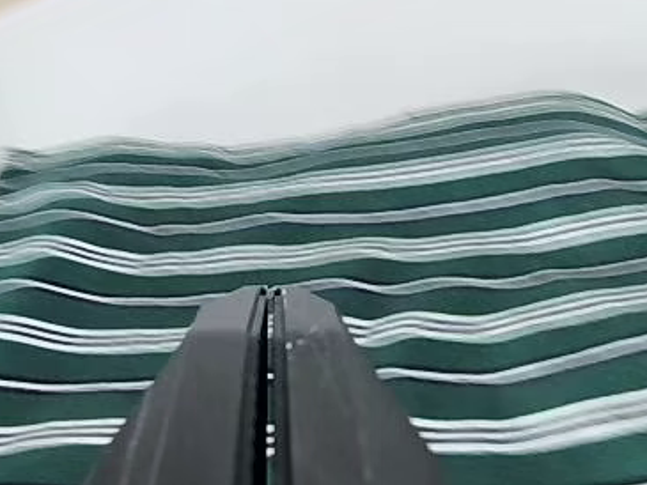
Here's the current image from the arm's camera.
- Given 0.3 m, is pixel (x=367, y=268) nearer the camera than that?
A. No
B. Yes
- B
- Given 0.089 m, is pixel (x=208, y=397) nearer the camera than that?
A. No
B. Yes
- B
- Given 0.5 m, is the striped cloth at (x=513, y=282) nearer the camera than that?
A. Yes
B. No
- A
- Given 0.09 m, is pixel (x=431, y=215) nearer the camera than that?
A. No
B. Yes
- A
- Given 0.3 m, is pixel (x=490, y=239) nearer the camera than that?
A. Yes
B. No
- A
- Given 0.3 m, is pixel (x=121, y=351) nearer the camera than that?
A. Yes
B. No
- A
